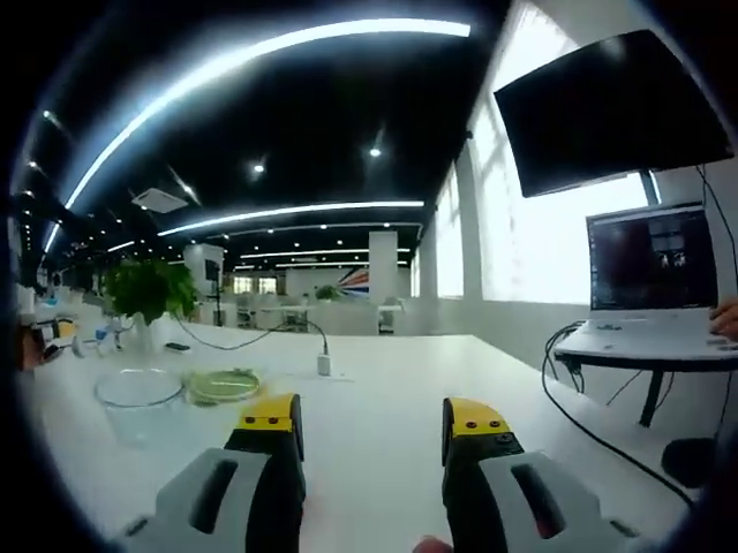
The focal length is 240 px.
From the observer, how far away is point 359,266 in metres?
5.700

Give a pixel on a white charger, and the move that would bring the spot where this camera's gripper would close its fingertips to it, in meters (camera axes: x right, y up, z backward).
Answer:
[325,365], offset (-0.150, -0.139, -0.419)

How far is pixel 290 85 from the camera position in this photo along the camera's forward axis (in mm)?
1715

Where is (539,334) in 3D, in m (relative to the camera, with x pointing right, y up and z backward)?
(0.851, -0.277, -1.129)

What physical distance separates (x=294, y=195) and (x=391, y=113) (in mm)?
2353

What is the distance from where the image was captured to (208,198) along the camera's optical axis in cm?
347.4

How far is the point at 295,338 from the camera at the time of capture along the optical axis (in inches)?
41.15

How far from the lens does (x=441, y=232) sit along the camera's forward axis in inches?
162.31

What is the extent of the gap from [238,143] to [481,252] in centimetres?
324.5

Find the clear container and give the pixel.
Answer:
[140, 388]

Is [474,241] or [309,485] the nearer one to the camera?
[309,485]

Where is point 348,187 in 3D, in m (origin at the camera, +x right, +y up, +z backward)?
(-0.587, 1.621, -3.825)

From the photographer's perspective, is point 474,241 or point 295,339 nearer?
point 295,339

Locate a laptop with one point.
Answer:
(646, 277)

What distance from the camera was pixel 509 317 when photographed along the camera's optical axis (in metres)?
1.525

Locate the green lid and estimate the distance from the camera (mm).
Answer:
[226,385], 407 mm

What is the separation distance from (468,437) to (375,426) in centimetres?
29.0

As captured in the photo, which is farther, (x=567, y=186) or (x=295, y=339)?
(x=295, y=339)

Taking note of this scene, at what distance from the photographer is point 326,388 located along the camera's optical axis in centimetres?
46.6

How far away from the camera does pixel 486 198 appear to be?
1.957 meters

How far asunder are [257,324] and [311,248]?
2184 mm
